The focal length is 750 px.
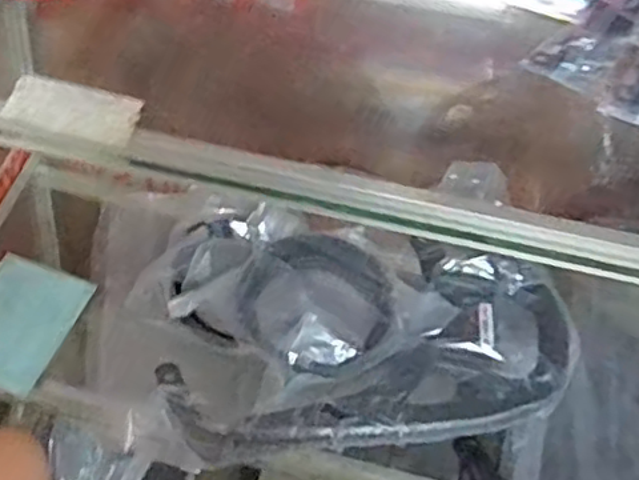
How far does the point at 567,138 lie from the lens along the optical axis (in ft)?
2.964

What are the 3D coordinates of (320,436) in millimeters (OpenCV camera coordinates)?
(-5, 171, 679)

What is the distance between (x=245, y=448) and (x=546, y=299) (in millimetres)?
333

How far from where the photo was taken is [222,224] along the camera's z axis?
2.828ft

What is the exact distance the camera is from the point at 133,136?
47.4cm

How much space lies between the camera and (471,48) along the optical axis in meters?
1.052

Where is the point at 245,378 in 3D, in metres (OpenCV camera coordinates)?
(-0.079, 0.135, 0.752)

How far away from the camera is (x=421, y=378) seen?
720mm

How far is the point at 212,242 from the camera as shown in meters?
0.799

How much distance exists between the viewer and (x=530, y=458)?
756 mm

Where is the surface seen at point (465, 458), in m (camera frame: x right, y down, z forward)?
(0.134, 0.209, 0.773)

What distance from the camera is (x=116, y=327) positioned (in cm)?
78.1

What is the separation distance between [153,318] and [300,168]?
0.347 metres

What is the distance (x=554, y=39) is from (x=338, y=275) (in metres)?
0.311

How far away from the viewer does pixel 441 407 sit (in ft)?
2.287
